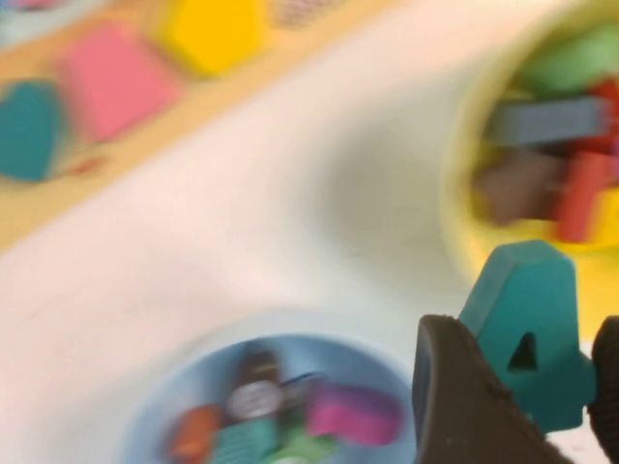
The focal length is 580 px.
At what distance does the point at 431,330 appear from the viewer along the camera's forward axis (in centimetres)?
10.8

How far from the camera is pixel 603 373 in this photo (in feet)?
0.370

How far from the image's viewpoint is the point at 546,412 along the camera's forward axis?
4.59 inches

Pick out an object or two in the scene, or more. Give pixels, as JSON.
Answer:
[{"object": "yellow bowl", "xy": [455, 193]}]

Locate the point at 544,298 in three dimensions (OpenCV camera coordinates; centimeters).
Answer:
(4.4, 1.1, 10.9)

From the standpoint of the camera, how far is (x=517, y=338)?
0.364ft

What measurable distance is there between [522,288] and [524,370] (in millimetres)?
17

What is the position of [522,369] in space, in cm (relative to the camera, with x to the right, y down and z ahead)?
(4.2, 2.5, 11.4)

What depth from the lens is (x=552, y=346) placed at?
0.112 meters

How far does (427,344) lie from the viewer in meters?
0.104

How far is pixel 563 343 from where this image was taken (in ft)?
0.368

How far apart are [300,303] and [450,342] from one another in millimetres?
146

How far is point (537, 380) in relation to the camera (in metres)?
0.114

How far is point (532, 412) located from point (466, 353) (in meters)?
0.033
